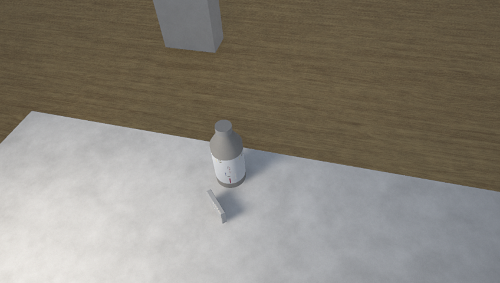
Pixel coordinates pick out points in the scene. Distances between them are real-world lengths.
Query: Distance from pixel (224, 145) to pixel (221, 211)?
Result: about 11.8 centimetres
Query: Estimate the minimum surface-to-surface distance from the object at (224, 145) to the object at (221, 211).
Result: about 3.3 centimetres
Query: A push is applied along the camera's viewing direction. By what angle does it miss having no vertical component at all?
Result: about 48°
